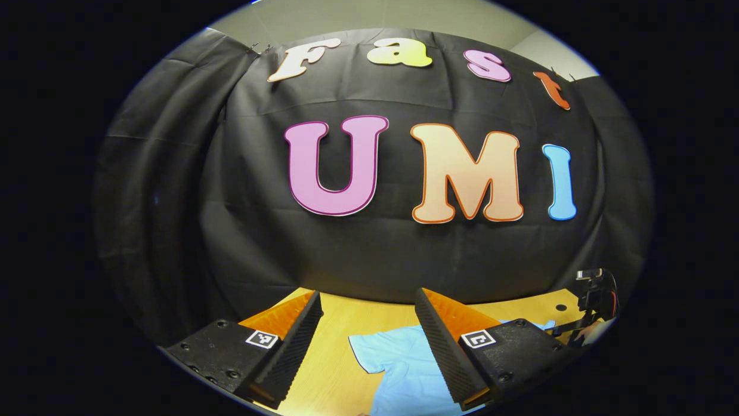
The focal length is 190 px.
As for the surface at 309,158 and the surface at 407,335, the farther away is the surface at 309,158.
Judging by eye, the surface at 319,105 is fifty-one centimetres from the camera.
The surface at 396,211 appears at a camera distance of forty-nine centimetres.
The depth of the surface at 406,292 is fifty-one centimetres.
Seen from the camera, the surface at 476,110 lies at a depth of forty-four centimetres.
The surface at 522,264 sits forty-two centimetres from the camera.
